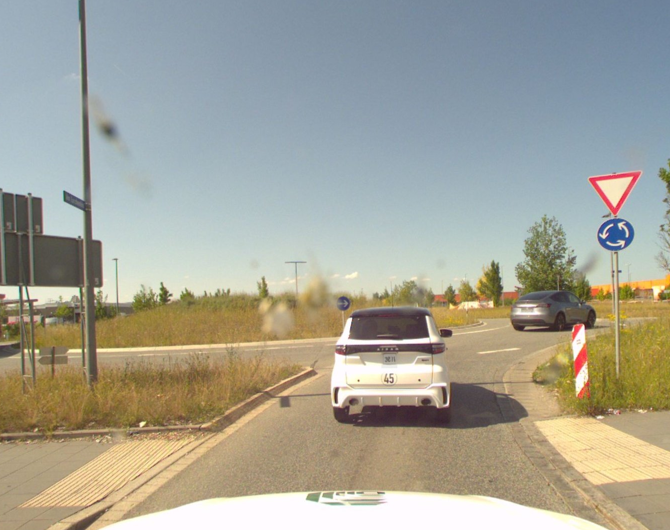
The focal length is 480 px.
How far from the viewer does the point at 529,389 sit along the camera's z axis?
7838mm

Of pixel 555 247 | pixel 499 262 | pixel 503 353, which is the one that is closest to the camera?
pixel 503 353

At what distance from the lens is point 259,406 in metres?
7.15

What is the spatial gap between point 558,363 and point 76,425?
23.8ft

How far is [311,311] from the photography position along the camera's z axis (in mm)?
23349

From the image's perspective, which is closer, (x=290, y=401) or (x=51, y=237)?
(x=290, y=401)

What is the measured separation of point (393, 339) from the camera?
5.95 metres

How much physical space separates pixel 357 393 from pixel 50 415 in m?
4.00

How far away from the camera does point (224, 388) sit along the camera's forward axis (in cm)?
727

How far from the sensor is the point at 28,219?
8.41 m

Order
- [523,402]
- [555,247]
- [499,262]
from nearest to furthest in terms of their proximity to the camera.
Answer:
1. [523,402]
2. [555,247]
3. [499,262]

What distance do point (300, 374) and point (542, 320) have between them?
40.3 feet

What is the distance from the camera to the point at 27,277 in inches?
327

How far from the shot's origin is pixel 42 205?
8688mm

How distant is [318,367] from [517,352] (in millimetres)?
5198

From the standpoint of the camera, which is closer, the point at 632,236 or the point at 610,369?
the point at 610,369

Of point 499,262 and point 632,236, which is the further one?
point 499,262

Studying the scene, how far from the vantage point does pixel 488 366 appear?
398 inches

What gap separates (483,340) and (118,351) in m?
12.8

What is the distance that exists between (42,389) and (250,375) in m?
3.14

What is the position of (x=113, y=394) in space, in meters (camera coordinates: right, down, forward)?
(-3.27, 1.90, 7.04)

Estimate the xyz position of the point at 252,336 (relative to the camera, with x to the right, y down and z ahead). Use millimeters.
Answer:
(-3163, 2777, 18447)

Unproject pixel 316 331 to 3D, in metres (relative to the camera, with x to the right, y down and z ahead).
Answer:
(-0.74, 2.71, 19.44)
